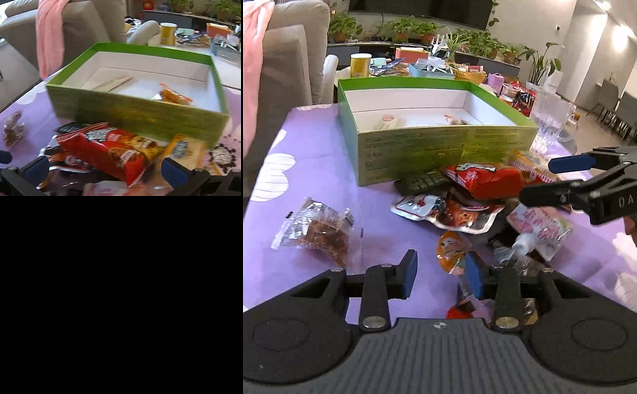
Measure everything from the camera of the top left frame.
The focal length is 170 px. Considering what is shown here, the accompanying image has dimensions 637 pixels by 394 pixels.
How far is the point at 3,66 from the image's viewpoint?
984 mm

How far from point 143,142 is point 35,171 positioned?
4.71 inches

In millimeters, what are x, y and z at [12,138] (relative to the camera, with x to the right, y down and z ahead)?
(-174, 62, 235)

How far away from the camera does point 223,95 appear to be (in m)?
0.223

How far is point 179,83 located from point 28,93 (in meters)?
0.350

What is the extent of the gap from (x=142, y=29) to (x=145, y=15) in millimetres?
1545

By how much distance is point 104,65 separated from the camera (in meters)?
0.438

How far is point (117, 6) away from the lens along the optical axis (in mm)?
561

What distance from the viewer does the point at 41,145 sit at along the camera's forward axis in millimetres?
242

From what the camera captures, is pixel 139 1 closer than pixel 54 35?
No

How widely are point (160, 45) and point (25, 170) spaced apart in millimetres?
905

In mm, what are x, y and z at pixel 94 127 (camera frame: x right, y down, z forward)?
(-31, 35, 204)

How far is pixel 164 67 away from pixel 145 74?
49 mm

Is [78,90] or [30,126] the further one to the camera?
[30,126]

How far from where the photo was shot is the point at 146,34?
0.898 meters

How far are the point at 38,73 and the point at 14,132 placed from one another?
1234mm

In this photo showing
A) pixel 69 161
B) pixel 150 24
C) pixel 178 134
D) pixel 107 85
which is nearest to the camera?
pixel 69 161

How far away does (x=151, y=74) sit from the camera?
0.403 m

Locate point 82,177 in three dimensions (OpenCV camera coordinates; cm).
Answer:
(-4.5, 9.5, 18.8)

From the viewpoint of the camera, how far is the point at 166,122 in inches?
8.75

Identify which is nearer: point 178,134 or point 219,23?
point 178,134

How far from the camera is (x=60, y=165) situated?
190 millimetres

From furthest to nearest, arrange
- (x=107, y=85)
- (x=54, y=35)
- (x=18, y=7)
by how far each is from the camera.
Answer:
(x=18, y=7) → (x=54, y=35) → (x=107, y=85)
